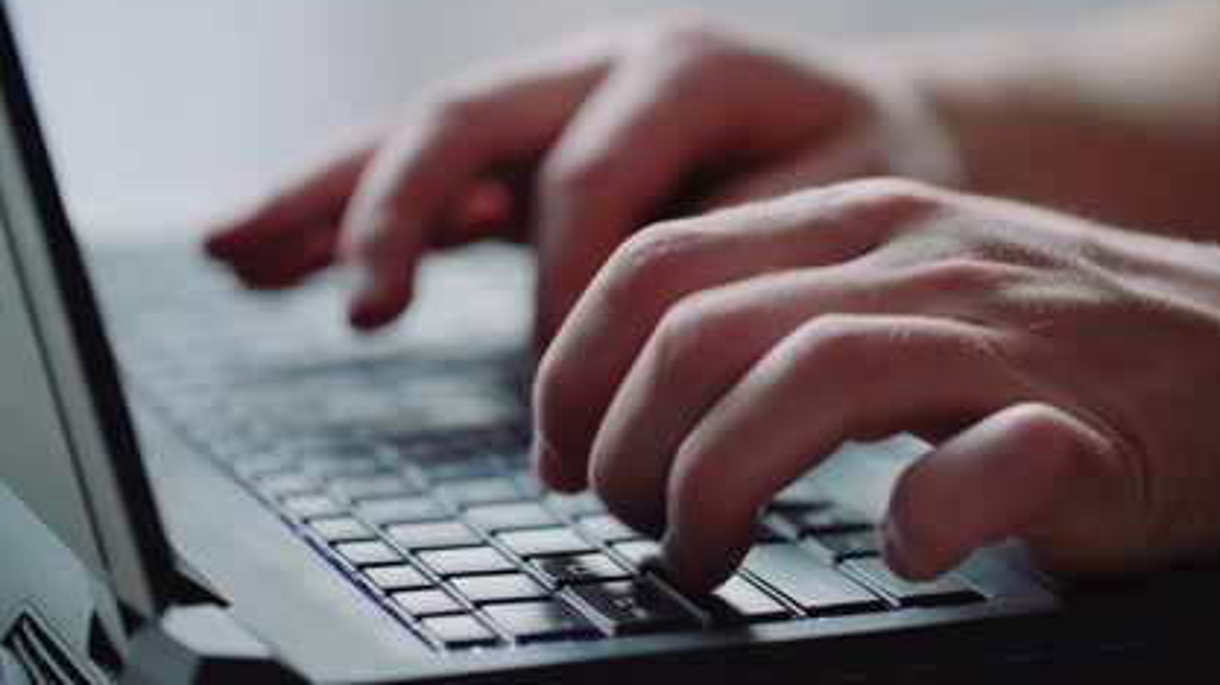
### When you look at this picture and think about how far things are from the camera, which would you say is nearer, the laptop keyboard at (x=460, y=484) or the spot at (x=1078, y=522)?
spot at (x=1078, y=522)

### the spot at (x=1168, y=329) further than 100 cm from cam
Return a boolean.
False

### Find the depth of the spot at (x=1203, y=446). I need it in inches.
18.5

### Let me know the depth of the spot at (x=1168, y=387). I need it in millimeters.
469

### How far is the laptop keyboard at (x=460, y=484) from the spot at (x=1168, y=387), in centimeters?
16.5

